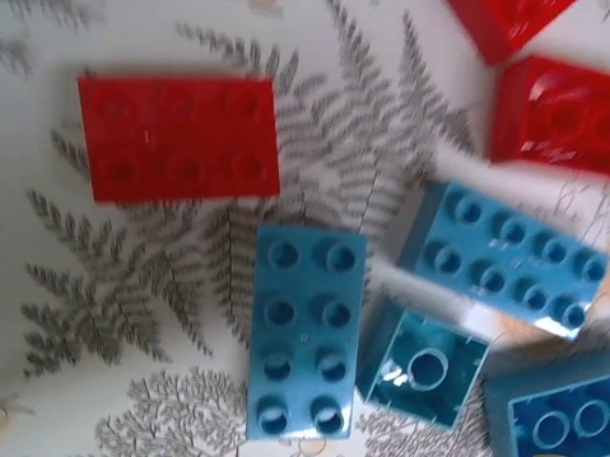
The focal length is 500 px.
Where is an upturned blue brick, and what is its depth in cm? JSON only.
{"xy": [423, 364], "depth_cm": 16.1}
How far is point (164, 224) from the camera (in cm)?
14.9
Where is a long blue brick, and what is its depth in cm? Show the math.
Position in the image: (305, 334)
Edges: (298, 435), (313, 228)
Apparent span = √((313 - 298)² + (435 - 228)²) = 208 px
Actual span ≈ 6.1 cm
Depth = focal length × actual span / apparent span = 500 × 6.1 / 208 = 14.7 cm
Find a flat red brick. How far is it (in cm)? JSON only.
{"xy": [177, 134], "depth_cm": 12.8}
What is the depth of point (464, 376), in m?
0.160
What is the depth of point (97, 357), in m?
0.150
